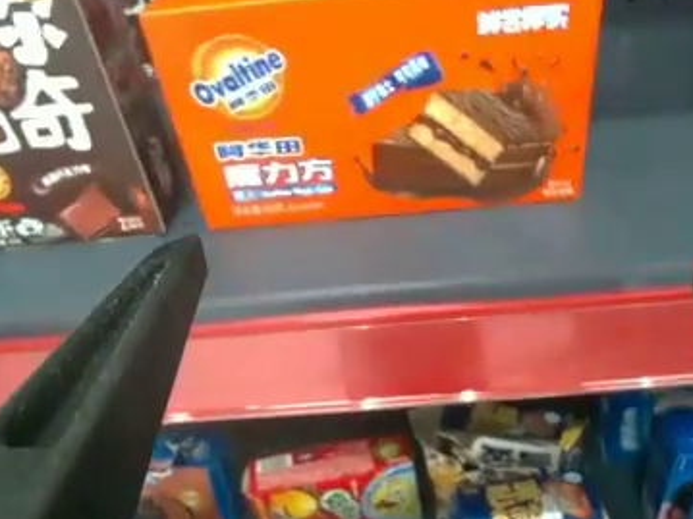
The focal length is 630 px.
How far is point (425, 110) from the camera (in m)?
0.261
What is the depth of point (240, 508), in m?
0.632
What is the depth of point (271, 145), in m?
0.272
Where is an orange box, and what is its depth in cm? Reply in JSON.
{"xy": [381, 85], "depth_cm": 25.4}
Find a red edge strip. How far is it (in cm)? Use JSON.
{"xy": [595, 342], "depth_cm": 24.6}
